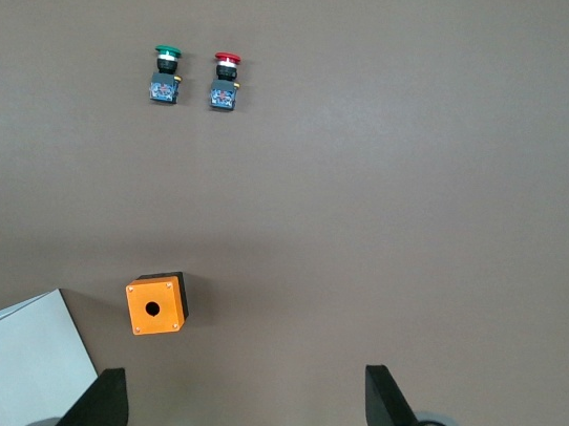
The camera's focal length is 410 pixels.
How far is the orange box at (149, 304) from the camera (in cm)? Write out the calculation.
True size ≈ 8.4 cm
Edge pixels: (129, 307), (185, 299)
Size in pixels = √((185 - 129)² + (307 - 299)²) = 57 px
Distance = focal length × true size / size in pixels = 410 × 8.4 / 57 = 60.4 cm
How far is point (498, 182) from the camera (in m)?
0.629
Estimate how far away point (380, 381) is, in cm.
13.4
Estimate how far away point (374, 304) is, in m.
0.664
